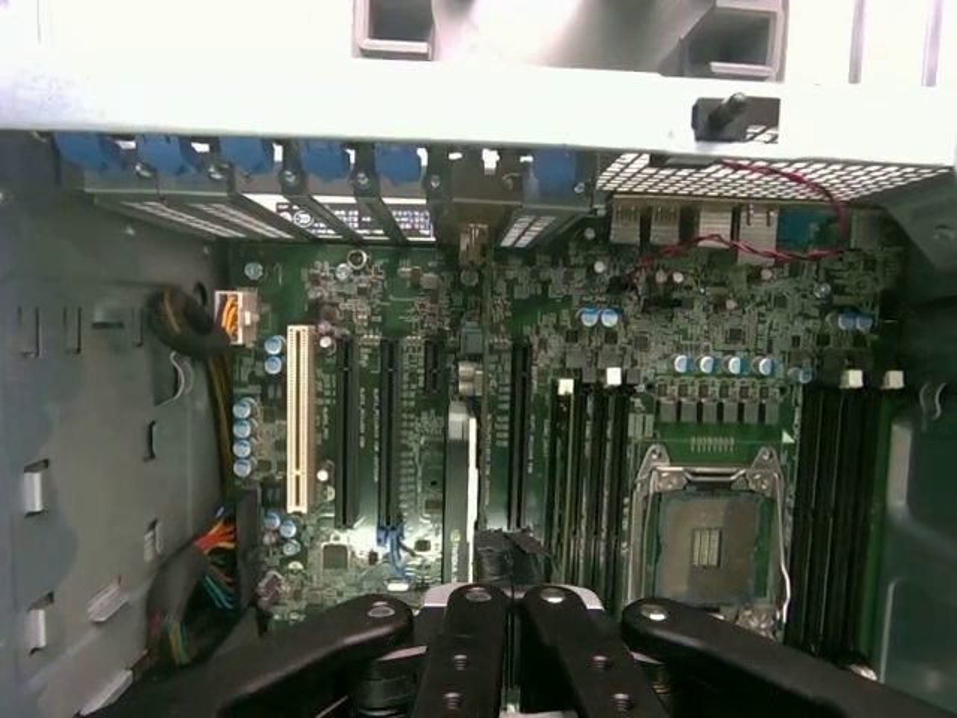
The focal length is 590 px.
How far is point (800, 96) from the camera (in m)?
0.128
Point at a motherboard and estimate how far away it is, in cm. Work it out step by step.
Position in the image: (579, 395)
Opposite edges: (233, 416), (800, 432)
Size in pixels = √((800 - 233)² + (432 - 416)²) = 567 px
Physical size ≈ 27.2 cm
Distance from the camera = focal length × physical size / size in pixels = 590 × 27.2 / 567 = 28.3 cm
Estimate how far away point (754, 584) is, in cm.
29.2
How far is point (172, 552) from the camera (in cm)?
23.7
